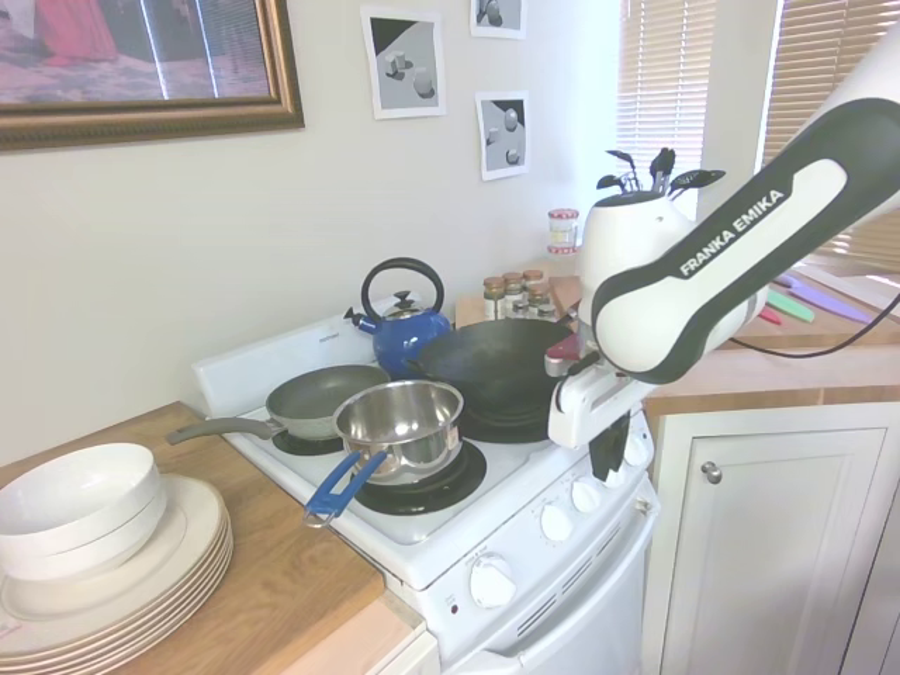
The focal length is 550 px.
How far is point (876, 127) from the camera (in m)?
0.31
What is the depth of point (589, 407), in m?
0.59
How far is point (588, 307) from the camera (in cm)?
58.1
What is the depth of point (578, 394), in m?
0.57
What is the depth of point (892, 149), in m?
0.31
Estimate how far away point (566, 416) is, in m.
0.58
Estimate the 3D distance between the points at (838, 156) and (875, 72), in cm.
5.5
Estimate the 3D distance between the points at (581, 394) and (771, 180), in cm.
27.5
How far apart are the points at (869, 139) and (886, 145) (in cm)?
0.9
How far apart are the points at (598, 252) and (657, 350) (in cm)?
14.6
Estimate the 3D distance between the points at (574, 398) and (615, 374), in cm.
6.5
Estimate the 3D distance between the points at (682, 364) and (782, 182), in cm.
14.9
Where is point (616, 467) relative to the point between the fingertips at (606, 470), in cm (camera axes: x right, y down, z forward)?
1.2, -0.4, -0.3
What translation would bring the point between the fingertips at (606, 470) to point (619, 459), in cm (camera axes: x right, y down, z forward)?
1.3, -1.6, -1.0
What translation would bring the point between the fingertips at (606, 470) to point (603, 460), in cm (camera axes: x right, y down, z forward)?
-1.3, -2.0, -3.3
